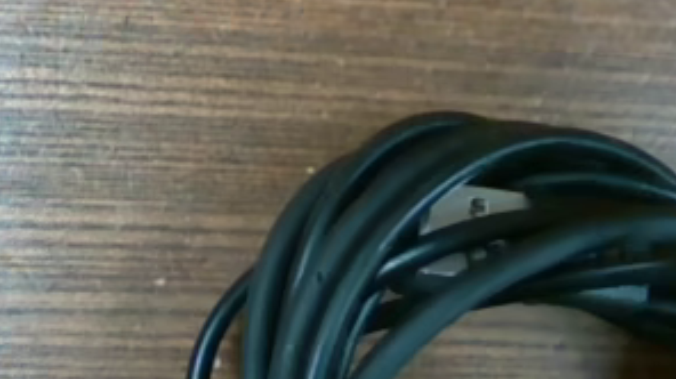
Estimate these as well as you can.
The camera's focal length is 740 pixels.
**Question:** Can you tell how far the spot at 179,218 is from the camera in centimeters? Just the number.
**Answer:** 11

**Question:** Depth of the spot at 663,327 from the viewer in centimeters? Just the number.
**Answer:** 11

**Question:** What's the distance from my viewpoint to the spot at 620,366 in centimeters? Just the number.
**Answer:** 12

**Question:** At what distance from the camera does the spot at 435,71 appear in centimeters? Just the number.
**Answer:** 12

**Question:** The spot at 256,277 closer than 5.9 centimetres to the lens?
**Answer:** No.

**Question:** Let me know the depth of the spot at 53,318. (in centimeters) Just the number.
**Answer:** 11

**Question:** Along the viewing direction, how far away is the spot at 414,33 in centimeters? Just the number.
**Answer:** 11

